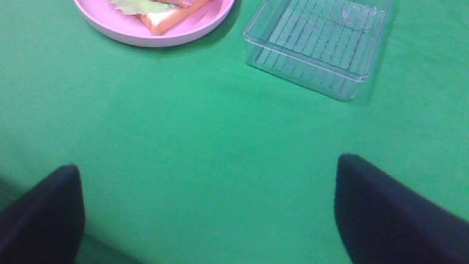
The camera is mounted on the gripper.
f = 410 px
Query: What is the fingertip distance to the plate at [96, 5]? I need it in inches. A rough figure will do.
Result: 17
